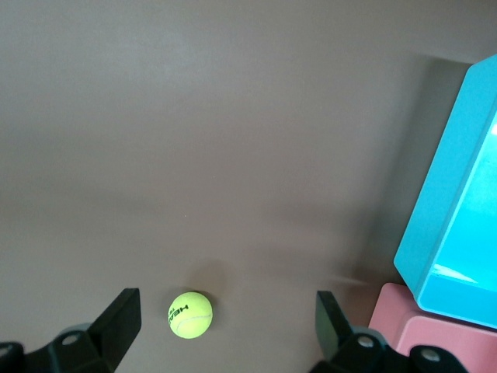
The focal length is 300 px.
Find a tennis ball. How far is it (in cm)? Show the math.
Position in the image: (190, 311)
Edges: (190, 292), (190, 338)
Size in pixels = 338 - 292 = 46 px
Actual size ≈ 6.3 cm
Depth = focal length · actual size / size in pixels = 300 · 6.3 / 46 = 41.1 cm
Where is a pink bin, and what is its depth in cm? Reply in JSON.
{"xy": [399, 311], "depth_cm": 39.3}
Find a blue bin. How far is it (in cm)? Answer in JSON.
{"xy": [446, 258], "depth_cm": 45.1}
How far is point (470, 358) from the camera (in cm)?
47.9
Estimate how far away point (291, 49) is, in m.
0.402
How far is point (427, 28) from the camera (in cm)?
38.9
